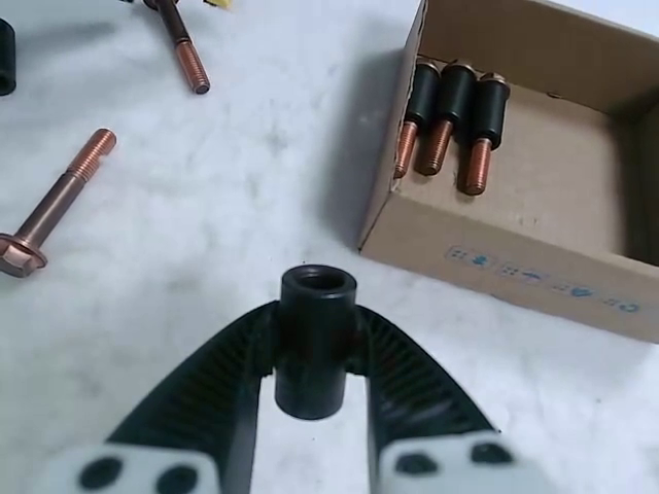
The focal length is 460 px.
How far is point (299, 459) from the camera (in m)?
0.170
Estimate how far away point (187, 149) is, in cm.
22.1
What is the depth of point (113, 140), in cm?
21.0
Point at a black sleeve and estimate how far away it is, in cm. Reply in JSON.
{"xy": [316, 371], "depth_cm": 12.4}
